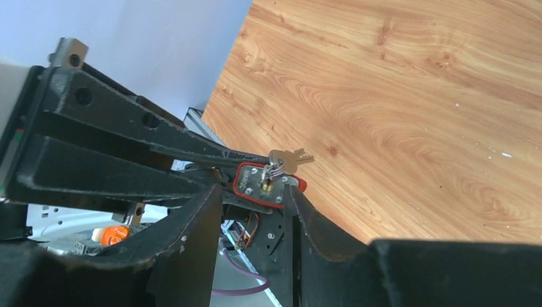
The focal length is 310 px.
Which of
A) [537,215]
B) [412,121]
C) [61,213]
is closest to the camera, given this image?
[537,215]

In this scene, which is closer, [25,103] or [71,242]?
[25,103]

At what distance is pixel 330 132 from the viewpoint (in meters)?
0.457

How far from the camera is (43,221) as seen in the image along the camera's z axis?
1.328 ft

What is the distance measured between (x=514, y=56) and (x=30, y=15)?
0.666 meters

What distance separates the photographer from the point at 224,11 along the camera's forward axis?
2.178 ft

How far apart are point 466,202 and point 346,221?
0.142 metres

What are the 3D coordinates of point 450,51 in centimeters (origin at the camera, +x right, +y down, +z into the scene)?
(20.4, -11.5, 35.9)

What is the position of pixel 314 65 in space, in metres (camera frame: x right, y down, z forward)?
(0.068, -0.138, 0.496)

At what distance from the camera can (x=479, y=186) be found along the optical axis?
321 mm

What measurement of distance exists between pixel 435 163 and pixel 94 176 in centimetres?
33.9

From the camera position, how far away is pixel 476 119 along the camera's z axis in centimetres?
33.2

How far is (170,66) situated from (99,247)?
0.435 m

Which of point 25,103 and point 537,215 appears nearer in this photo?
point 25,103

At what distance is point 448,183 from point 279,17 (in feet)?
1.315

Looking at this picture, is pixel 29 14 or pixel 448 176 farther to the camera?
pixel 29 14

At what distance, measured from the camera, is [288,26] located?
551mm

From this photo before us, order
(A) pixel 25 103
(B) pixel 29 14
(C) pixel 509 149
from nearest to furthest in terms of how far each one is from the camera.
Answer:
(A) pixel 25 103 < (C) pixel 509 149 < (B) pixel 29 14

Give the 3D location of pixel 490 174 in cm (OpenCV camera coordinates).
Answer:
(21.8, 2.0, 31.6)

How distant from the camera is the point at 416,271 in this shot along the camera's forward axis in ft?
0.105

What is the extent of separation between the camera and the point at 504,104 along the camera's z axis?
31.6cm

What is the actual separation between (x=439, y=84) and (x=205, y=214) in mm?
347

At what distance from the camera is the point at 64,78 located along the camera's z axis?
0.129m
